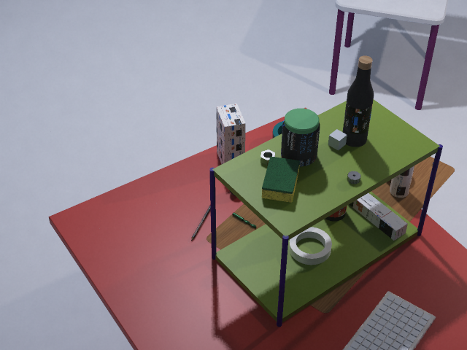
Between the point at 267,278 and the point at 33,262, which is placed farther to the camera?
the point at 33,262

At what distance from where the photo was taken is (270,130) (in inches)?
95.62

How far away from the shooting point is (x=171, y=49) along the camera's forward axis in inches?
149.30

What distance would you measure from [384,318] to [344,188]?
13.58 inches

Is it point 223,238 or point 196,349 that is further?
point 223,238

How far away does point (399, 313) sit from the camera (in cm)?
191.5

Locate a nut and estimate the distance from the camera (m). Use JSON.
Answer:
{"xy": [266, 155], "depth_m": 1.872}

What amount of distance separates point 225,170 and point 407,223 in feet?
1.775

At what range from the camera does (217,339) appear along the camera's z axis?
1.881 metres

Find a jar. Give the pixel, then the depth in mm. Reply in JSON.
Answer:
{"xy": [300, 135], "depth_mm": 1784}

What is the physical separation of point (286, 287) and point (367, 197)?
360mm

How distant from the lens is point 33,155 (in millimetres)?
3251

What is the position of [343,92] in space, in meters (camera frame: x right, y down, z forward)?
(0.487, -0.364, 3.558)

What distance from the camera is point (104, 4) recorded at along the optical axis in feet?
13.396

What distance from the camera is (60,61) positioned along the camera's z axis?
372.1cm

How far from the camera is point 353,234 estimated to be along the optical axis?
2099 mm

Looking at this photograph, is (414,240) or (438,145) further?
(414,240)

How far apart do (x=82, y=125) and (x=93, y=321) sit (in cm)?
102.8

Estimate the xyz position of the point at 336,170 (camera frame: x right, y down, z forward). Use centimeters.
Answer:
(23.6, -1.1, 184.5)
